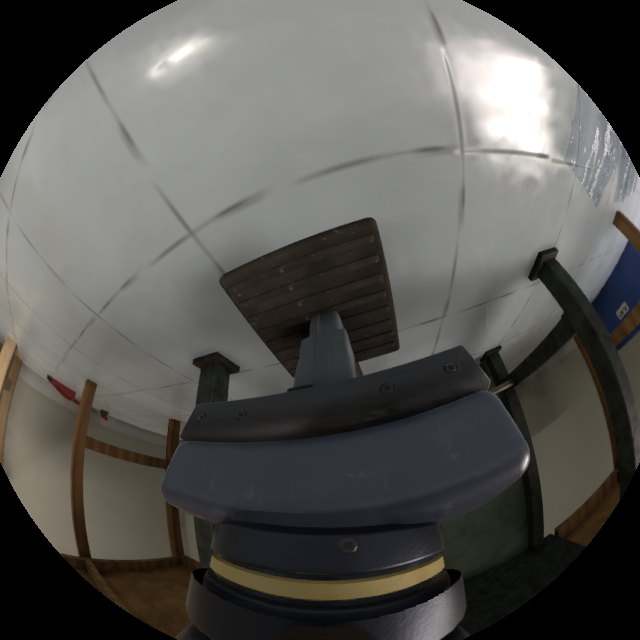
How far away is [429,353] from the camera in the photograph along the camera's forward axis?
1.361 ft

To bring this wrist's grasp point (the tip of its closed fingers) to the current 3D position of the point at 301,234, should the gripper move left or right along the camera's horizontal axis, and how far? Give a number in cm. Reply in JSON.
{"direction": "left", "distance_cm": 2.3}

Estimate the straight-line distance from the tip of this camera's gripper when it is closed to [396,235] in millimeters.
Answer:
117

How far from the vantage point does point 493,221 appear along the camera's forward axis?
0.559ft

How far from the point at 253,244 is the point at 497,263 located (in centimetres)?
32.3

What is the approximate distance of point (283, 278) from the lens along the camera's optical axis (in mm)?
131

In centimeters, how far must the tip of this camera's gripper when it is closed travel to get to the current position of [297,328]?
2.4

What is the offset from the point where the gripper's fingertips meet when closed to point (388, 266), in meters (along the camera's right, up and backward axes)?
(0.070, 0.063, -0.064)

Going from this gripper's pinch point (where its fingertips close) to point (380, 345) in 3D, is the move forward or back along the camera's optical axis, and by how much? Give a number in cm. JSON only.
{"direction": "forward", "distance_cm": 2.0}

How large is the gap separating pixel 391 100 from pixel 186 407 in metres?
0.83

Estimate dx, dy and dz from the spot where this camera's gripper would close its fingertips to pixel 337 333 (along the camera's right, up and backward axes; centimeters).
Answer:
(0.4, -0.4, 3.7)

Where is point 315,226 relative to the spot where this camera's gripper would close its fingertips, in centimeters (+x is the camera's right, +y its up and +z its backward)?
(-1.0, 8.7, -1.9)

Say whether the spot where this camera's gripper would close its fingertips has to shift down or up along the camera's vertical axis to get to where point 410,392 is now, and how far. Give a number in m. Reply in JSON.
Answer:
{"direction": "down", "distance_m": 0.017}

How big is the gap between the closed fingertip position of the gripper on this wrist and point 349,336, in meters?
0.02

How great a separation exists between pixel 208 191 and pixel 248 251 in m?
0.07

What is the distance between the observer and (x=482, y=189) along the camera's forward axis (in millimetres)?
141

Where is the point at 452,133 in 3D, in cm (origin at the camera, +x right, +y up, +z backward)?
(11.2, 15.8, -10.2)

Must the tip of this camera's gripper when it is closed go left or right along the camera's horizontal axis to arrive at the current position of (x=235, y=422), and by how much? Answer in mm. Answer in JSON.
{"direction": "left", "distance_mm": 35}

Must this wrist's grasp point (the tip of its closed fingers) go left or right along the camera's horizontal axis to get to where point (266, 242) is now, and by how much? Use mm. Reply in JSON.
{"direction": "left", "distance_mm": 55}

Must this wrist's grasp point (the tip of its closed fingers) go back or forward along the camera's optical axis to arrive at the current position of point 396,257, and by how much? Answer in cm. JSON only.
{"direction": "forward", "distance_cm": 5.5}
